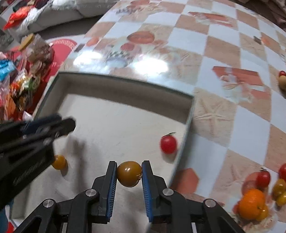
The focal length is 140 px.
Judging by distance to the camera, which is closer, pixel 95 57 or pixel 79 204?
pixel 79 204

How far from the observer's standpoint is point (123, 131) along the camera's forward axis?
176 millimetres

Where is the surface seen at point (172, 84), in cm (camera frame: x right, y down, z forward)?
(4.2, -4.5, 19.1)

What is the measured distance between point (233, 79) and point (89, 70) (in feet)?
0.777

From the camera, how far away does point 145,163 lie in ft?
0.367

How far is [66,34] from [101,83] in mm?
1591

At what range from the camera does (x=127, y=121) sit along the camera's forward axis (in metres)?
0.180

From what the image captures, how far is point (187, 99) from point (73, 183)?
178 millimetres

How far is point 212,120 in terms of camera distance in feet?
0.542

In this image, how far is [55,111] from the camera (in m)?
0.209

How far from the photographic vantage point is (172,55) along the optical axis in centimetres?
20.9

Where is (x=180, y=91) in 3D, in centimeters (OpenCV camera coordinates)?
(4.0, -2.7, 14.7)

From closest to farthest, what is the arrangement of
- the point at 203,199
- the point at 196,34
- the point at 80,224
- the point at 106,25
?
the point at 80,224 < the point at 203,199 < the point at 196,34 < the point at 106,25

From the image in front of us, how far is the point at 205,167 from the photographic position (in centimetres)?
14.8

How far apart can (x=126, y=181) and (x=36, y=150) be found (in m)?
0.074

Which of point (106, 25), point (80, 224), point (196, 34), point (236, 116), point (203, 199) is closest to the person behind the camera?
point (80, 224)

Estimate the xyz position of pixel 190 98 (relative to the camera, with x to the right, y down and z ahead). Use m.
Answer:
(0.051, -0.020, 0.145)

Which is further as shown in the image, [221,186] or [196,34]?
[196,34]

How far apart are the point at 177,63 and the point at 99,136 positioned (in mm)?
155

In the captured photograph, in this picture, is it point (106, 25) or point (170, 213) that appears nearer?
point (170, 213)

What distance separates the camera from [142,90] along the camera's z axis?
0.172 meters

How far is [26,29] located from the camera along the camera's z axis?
126.9cm

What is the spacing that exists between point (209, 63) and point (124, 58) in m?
0.139
